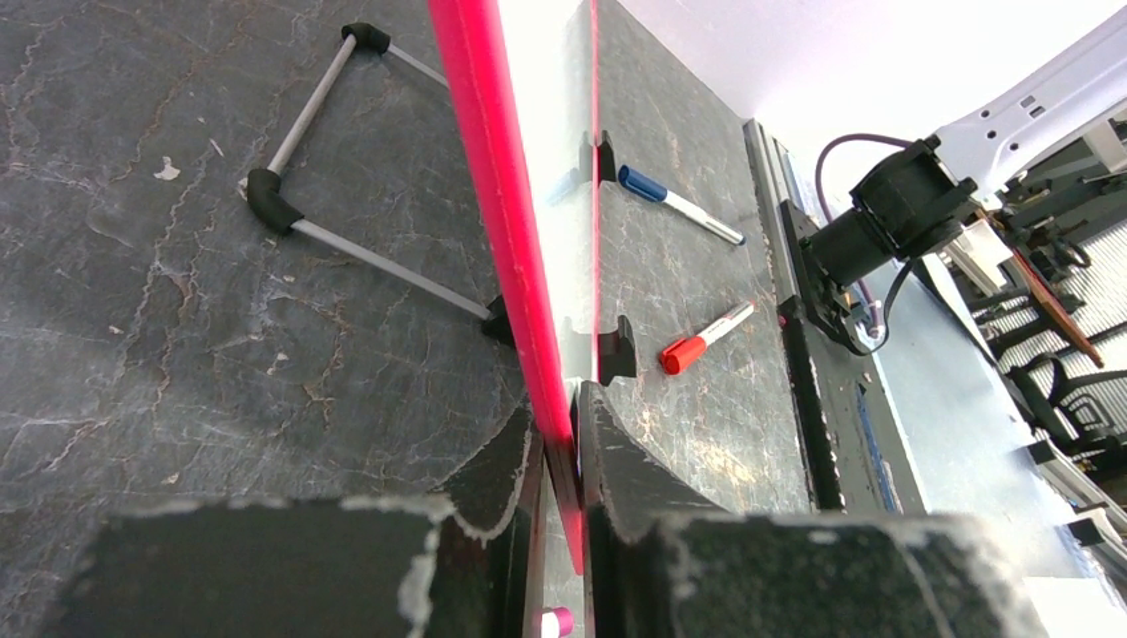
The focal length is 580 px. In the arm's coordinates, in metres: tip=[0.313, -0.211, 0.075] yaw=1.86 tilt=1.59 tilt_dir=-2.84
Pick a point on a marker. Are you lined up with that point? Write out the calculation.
Marker: at (635, 182)
Where the gripper would land if it went straight down: (445, 492)
Offset right in the image: about 0.107 m
Offset up in the image: about 0.259 m
Image right, in the arm's axes = (cos(yaw), sin(yaw)) = (cos(1.86), sin(1.86)) = (-0.285, 0.958)
Image up, in the arm's axes = (-sin(yaw), cos(yaw)) = (-0.958, -0.285)
Move = offset right * image right + offset up * image up = 0.107 * (-0.285, 0.958) + 0.259 * (-0.958, -0.285) = (-0.279, 0.029) m
Target = tip + move = (0.313, -0.211) + (-0.279, 0.029) = (0.034, -0.182) m
Distance to move = sqrt((-0.279)^2 + 0.029^2) = 0.281 m
Lined up (within 0.02 m)? 0.281 >= 0.02, so no
